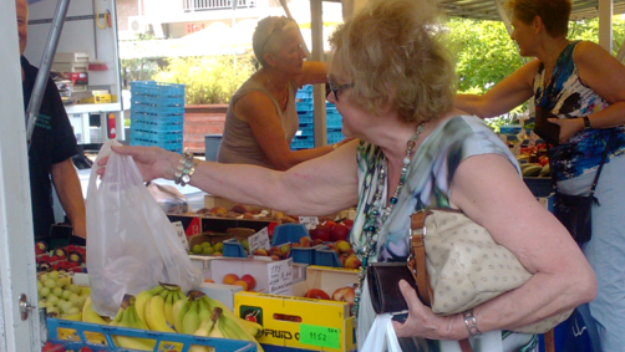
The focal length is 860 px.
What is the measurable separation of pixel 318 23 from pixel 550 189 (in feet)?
7.51

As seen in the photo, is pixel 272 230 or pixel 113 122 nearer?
pixel 272 230

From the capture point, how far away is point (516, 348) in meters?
1.98

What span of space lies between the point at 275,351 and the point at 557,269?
1087 mm

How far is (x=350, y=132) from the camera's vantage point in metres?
2.08

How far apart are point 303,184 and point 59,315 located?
3.22 feet

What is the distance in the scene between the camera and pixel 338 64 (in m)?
1.97

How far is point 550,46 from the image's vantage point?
13.4 feet

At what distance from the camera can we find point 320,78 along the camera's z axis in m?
5.37

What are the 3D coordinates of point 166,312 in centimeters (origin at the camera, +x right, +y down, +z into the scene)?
(-44, 41, 254)

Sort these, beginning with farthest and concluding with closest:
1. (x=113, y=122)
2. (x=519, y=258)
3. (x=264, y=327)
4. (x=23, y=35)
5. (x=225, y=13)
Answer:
(x=225, y=13) → (x=113, y=122) → (x=23, y=35) → (x=264, y=327) → (x=519, y=258)

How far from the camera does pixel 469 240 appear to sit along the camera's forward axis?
1795mm

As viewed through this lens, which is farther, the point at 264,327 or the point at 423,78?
the point at 264,327

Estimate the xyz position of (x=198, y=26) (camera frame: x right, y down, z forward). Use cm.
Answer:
(-443, -576, 3359)

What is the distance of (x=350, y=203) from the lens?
95.6 inches

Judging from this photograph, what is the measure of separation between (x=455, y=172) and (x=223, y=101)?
18.3 meters

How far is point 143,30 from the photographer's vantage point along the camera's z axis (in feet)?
106

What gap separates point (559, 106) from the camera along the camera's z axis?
4.07 m

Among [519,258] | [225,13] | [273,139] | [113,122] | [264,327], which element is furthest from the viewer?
[225,13]

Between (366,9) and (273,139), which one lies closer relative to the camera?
(366,9)

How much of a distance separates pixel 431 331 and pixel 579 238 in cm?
239

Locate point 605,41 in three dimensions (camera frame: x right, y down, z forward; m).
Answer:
(1.94, -0.89, 5.95)

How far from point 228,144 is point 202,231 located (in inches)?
32.4
